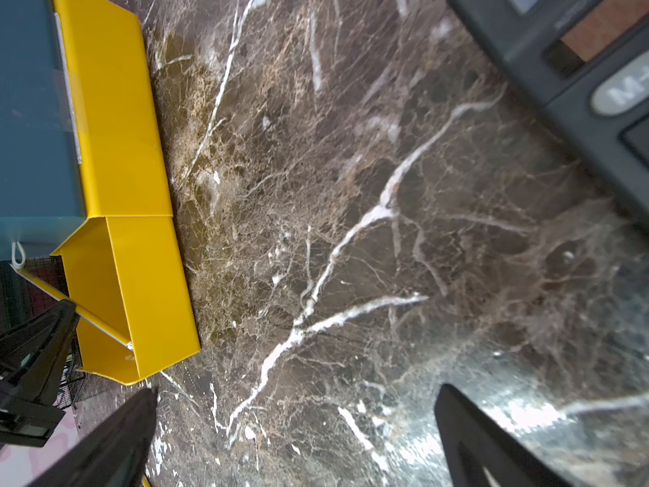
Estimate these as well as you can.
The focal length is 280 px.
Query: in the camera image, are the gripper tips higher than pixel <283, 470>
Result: yes
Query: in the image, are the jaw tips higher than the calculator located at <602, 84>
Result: no
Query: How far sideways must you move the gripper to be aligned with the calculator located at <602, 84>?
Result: right: 9.0 cm
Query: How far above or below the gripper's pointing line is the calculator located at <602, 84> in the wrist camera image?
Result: up: 9.1 cm
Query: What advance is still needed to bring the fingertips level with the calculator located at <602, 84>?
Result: approx. 3.0 cm
